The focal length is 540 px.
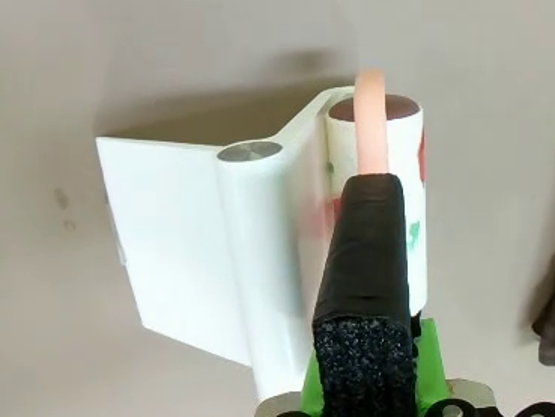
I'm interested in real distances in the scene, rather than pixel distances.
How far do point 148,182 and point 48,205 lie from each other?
5.9cm

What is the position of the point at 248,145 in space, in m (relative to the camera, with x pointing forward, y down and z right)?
(0.190, -0.022, -0.010)

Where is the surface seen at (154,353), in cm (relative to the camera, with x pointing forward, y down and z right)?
(29.2, 7.9, -7.0)

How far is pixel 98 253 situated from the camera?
0.264 metres

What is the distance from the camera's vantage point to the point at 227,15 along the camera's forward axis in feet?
0.806

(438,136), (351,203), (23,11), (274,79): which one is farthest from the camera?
(438,136)

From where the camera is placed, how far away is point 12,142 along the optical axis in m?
0.234

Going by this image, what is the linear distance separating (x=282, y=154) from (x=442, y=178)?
0.164m

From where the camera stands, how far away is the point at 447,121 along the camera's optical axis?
0.299 m

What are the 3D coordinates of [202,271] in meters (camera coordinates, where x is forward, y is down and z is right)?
(0.229, 0.027, -0.032)

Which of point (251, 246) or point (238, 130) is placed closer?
point (251, 246)

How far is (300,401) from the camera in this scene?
0.396 feet

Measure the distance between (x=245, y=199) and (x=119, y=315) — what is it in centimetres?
13.7

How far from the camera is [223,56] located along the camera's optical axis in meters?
0.252

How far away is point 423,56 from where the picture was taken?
28.1 cm

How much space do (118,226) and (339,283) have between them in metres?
0.169

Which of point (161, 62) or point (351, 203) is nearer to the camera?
point (351, 203)

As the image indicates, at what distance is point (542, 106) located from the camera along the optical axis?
31.7 cm

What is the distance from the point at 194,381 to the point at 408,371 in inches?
8.84

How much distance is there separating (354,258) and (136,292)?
0.176 meters

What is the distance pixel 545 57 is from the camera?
306mm

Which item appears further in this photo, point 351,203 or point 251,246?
point 251,246

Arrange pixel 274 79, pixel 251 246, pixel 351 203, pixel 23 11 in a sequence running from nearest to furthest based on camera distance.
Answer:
pixel 351 203, pixel 251 246, pixel 23 11, pixel 274 79
